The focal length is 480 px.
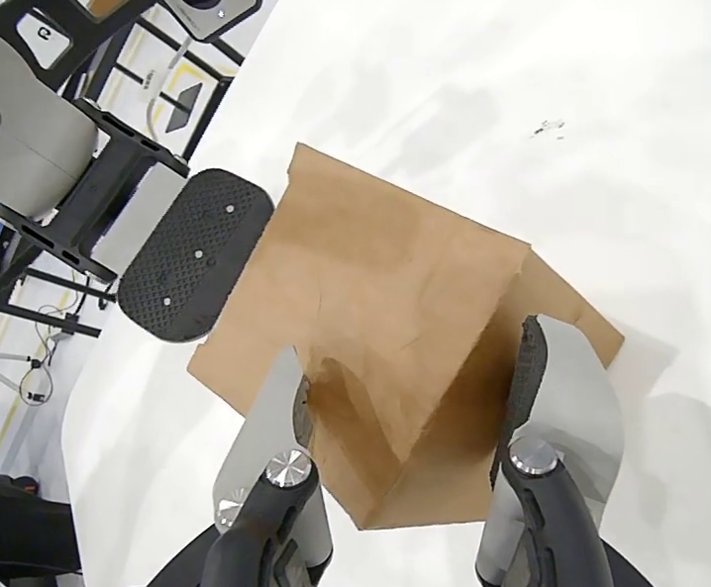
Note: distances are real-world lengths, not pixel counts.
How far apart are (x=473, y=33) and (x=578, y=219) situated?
142mm

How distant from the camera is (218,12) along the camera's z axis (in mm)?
206

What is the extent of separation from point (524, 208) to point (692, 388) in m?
0.105

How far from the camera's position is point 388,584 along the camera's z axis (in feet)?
0.638

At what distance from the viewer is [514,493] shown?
0.249ft

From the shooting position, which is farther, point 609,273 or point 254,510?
point 609,273

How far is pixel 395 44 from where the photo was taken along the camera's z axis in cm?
32.2

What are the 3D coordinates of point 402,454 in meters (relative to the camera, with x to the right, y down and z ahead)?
(0.010, 0.041, 0.116)

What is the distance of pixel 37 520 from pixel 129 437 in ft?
1.885

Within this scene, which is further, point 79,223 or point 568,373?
point 79,223

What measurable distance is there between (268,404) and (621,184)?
157 mm

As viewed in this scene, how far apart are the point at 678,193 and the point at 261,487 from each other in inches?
6.65

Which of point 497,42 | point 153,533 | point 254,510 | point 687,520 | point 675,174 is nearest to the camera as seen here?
point 254,510

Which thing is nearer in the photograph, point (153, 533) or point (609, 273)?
point (609, 273)

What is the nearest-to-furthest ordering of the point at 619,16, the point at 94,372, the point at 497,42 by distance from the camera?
the point at 619,16
the point at 497,42
the point at 94,372

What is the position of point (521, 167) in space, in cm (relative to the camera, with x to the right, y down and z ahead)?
(7.3, -5.7, 21.8)

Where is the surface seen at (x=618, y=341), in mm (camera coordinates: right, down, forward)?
(90, 17, 156)

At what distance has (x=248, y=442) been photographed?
0.098 metres

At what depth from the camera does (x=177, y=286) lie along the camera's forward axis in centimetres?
16.0

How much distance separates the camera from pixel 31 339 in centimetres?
304.4

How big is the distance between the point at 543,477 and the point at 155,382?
0.409 meters

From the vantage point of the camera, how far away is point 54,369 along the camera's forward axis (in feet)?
8.749

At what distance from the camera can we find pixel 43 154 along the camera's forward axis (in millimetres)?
163
